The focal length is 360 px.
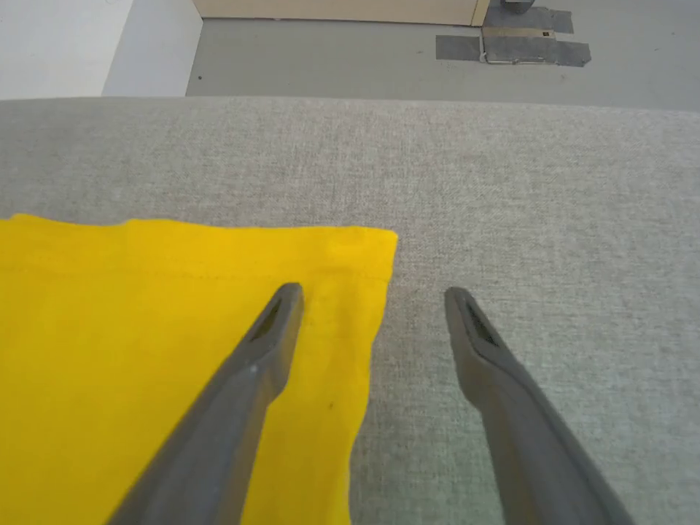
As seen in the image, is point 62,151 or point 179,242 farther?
point 62,151

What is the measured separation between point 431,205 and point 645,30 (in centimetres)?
108.7

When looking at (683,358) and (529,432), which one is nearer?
(529,432)

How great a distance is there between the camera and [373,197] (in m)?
0.16

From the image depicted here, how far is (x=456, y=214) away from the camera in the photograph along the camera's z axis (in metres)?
0.15

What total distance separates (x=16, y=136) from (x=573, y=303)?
11.01 inches

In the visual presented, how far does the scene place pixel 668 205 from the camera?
14.9 centimetres

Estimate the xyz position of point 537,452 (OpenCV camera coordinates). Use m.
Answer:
(0.034, 0.034, 0.063)

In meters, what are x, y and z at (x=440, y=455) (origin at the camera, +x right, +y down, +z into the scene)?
(0.031, 0.065, 0.120)

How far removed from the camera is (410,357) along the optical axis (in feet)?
0.43

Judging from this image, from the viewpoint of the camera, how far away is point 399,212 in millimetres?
154

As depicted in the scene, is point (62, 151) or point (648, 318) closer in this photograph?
point (648, 318)

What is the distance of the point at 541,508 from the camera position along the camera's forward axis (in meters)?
0.06

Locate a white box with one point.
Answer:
(75,44)

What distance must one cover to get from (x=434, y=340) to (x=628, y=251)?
0.09 m

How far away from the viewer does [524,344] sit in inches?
5.15

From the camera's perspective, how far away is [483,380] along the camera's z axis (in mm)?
81

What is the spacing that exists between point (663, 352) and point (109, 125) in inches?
10.56
